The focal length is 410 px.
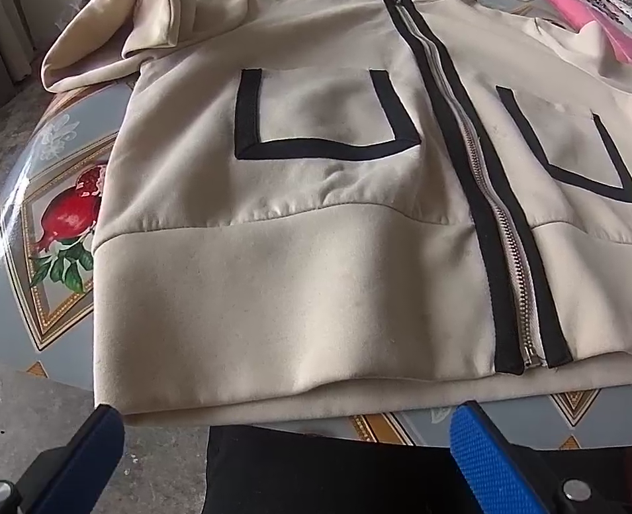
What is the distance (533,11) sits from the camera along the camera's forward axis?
1.650ft

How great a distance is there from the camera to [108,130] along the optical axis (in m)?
0.27

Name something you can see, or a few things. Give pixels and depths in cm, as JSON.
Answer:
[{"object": "jacket", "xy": [352, 244], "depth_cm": 19.3}, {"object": "zipper", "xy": [512, 245], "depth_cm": 21.5}, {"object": "table", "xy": [418, 420], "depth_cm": 17.9}]

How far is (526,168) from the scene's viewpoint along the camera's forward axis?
257 mm

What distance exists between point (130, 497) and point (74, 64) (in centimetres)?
61.6

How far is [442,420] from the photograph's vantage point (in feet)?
0.59

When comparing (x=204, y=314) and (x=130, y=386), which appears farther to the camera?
(x=204, y=314)

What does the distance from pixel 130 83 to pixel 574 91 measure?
1.426 ft

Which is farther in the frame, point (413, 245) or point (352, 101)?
point (352, 101)

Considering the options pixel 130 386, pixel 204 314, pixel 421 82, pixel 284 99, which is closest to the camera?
pixel 130 386

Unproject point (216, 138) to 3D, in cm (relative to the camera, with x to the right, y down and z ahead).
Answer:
(-6.1, -7.5, 24.3)

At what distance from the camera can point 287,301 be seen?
188 mm

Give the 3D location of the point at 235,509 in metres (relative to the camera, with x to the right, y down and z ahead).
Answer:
(-0.043, 0.139, 0.191)

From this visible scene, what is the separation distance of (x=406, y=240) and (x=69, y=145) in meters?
0.26

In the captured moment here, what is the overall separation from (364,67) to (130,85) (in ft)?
0.67

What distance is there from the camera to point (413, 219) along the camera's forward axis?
0.22 meters

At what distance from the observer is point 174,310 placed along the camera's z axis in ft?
0.59

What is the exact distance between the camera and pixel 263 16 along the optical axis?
384 mm
